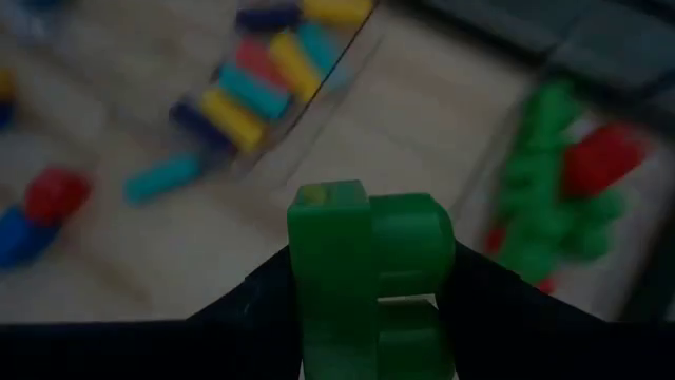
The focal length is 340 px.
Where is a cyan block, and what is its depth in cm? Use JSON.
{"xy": [268, 101], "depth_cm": 32.0}
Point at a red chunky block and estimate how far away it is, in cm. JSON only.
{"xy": [57, 193], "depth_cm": 32.4}
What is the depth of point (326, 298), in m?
0.078
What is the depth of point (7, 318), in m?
0.334
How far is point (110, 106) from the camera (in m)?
0.369
